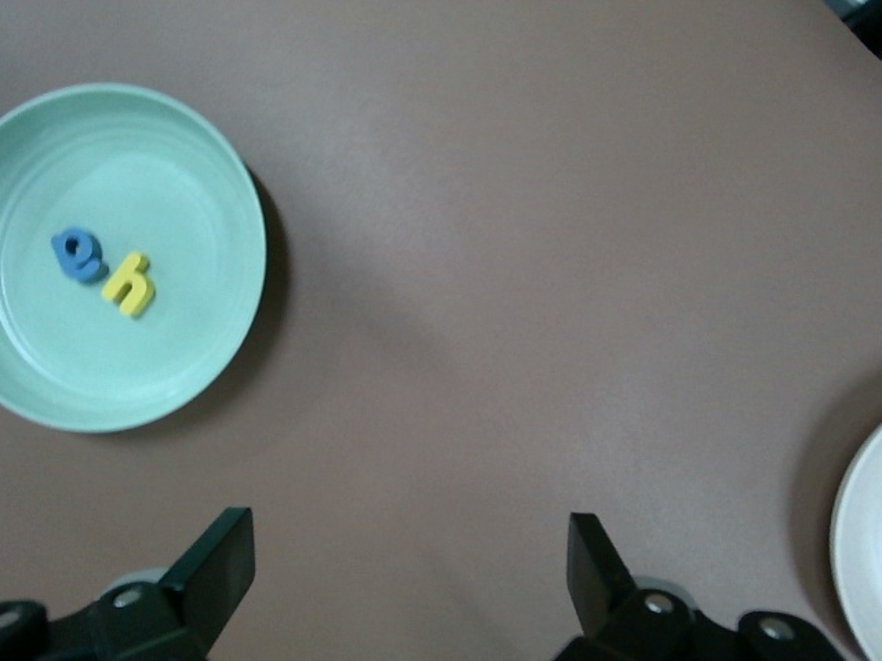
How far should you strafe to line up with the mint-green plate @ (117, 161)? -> left 19.2 cm
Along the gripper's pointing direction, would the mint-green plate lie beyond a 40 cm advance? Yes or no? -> no
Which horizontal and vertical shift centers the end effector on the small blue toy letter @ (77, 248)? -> left 21.7 cm and up 10.2 cm
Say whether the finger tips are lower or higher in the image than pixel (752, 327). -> lower
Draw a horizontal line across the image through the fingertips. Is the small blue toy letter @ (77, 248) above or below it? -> above
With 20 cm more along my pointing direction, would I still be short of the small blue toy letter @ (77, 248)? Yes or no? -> no
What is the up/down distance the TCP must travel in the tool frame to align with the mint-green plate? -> up 15.5 cm
